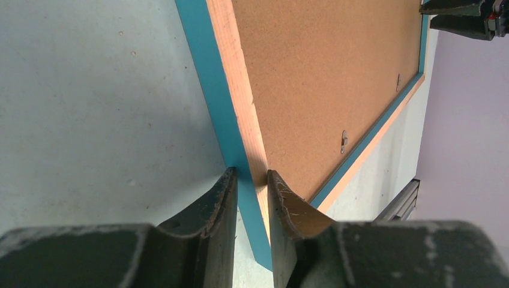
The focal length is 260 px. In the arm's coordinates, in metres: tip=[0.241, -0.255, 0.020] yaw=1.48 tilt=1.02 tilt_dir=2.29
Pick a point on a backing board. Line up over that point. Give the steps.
Backing board: at (325, 78)
Going straight down, the gripper lands at: (253, 175)
Offset right in the picture ≈ 0.097 m
Offset up in the picture ≈ 0.057 m
Picture right, in the arm's axes = (cos(yaw), sin(yaw)) = (cos(1.48), sin(1.48)) = (0.091, 0.996)
Picture up, in the arm's axes = (-sin(yaw), cos(yaw)) = (-0.996, 0.091)
Move = offset right * picture right + offset up * picture up = 0.097 * (0.091, 0.996) + 0.057 * (-0.996, 0.091) = (-0.048, 0.102) m
New position = tip + move = (0.241, -0.255) + (-0.048, 0.102) = (0.193, -0.153) m
Distance to move = sqrt((-0.048)^2 + 0.102^2) = 0.113 m
Lined up before moving (within 0.02 m)? 0.113 >= 0.02, so no
